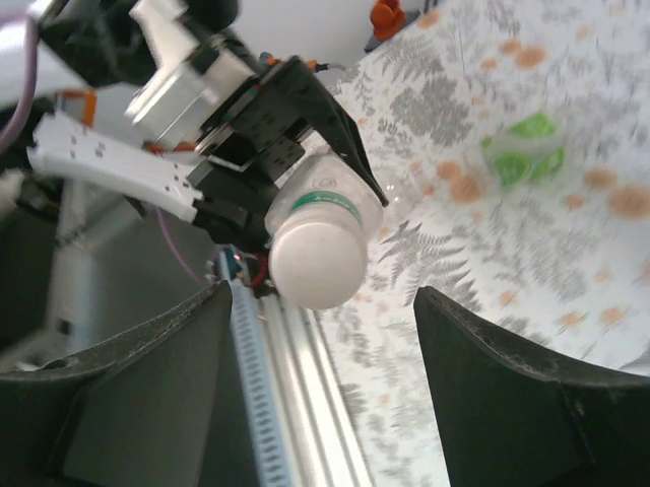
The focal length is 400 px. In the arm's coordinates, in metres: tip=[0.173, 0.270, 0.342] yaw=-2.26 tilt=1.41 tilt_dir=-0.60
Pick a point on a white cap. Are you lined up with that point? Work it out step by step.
White cap: pixel (319, 251)
Spot straight below the gripper: (338, 304)
Error right in the image: about -0.001 m
Error up in the image: about 0.017 m
Image right, in the arm's axes = (cos(yaw), sin(yaw)) = (cos(-2.26), sin(-2.26)) = (-0.636, -0.772)
Image up, in the arm's axes = (-sin(yaw), cos(yaw)) = (0.772, -0.636)
Move = error right * image right + error up * image up = -0.001 * (-0.636, -0.772) + 0.017 * (0.772, -0.636) = (0.014, -0.010) m
Target = tip + move = (0.173, 0.270) + (0.014, -0.010) = (0.187, 0.260) m
Distance to move = sqrt(0.014^2 + (-0.010)^2) = 0.017 m
Lined up (within 0.02 m)? 0.017 < 0.02, so yes
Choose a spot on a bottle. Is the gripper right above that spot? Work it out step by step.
Bottle: pixel (323, 217)
Spot straight below the gripper: (338, 304)
Error right in the image: about 0.002 m
Error up in the image: about 0.031 m
Image right, in the arm's axes = (cos(yaw), sin(yaw)) = (cos(-2.26), sin(-2.26)) = (-0.636, -0.772)
Image up, in the arm's axes = (-sin(yaw), cos(yaw)) = (0.772, -0.636)
Move = error right * image right + error up * image up = 0.002 * (-0.636, -0.772) + 0.031 * (0.772, -0.636) = (0.023, -0.021) m
Target = tip + move = (0.173, 0.270) + (0.023, -0.021) = (0.196, 0.249) m
Distance to move = sqrt(0.023^2 + (-0.021)^2) = 0.031 m
Lined up (within 0.02 m)? 0.031 >= 0.02, so no
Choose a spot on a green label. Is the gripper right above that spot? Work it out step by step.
Green label: pixel (538, 126)
Spot straight below the gripper: (338, 304)
Error right in the image: about 0.122 m
Error up in the image: about 0.273 m
Image right, in the arm's axes = (cos(yaw), sin(yaw)) = (cos(-2.26), sin(-2.26)) = (-0.636, -0.772)
Image up, in the arm's axes = (-sin(yaw), cos(yaw)) = (0.772, -0.636)
Move = error right * image right + error up * image up = 0.122 * (-0.636, -0.772) + 0.273 * (0.772, -0.636) = (0.133, -0.268) m
Target = tip + move = (0.173, 0.270) + (0.133, -0.268) = (0.306, 0.002) m
Distance to move = sqrt(0.133^2 + (-0.268)^2) = 0.299 m
Lined up (within 0.02 m)? 0.299 >= 0.02, so no
